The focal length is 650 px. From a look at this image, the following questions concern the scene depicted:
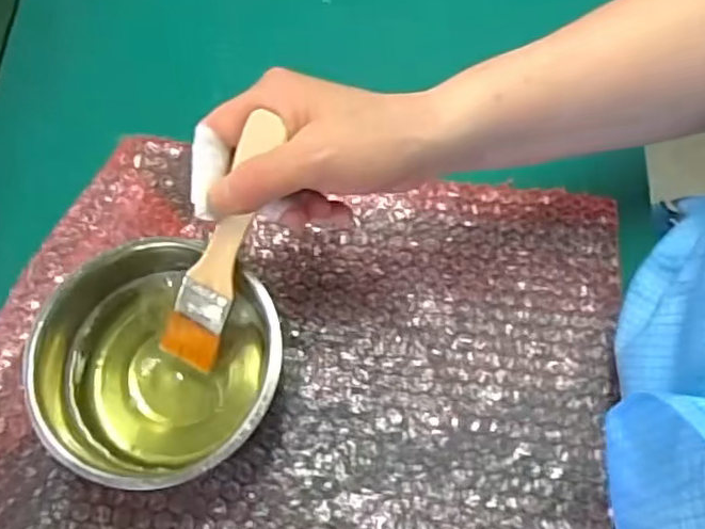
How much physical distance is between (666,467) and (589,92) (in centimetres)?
17.5

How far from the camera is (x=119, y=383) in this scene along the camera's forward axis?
36.8 cm

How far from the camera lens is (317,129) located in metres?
0.290

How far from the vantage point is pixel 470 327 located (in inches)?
15.72

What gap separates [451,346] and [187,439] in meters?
0.162

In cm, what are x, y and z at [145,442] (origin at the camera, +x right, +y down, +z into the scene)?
(-11.3, 9.7, 35.9)

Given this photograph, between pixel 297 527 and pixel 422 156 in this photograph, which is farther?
pixel 297 527

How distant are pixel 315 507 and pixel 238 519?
4.2cm

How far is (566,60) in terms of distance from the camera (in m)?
0.308

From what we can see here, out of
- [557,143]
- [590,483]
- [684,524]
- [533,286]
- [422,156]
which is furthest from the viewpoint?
[533,286]

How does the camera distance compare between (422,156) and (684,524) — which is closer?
(684,524)

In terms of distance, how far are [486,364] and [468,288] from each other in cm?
4.8

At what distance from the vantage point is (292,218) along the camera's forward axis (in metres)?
0.313

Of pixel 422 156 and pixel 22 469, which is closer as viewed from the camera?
pixel 422 156

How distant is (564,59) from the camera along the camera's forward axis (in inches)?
12.17

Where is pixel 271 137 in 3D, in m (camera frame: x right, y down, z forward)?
(-0.037, -0.058, 0.296)

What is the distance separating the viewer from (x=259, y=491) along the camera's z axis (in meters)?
0.364

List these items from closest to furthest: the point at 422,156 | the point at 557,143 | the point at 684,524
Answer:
the point at 684,524, the point at 422,156, the point at 557,143

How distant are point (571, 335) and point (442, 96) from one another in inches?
6.90

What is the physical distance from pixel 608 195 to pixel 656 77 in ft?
0.418

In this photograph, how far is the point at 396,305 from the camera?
1.323 feet

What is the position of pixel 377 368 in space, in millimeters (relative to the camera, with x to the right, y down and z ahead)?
(15, 62, 390)

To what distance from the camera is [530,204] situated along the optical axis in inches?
16.68
